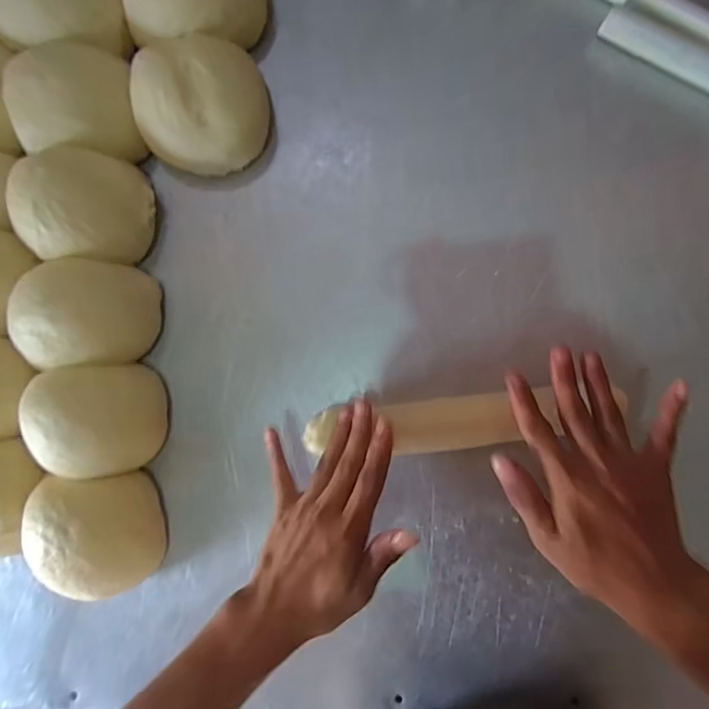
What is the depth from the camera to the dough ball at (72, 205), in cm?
39.0
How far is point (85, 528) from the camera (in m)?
0.36
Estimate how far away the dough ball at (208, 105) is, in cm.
38.5
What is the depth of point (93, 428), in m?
0.35
